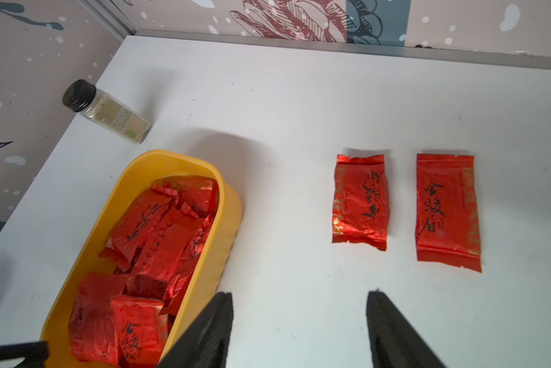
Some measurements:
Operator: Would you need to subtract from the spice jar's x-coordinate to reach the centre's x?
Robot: no
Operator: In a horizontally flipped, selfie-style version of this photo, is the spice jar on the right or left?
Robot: right
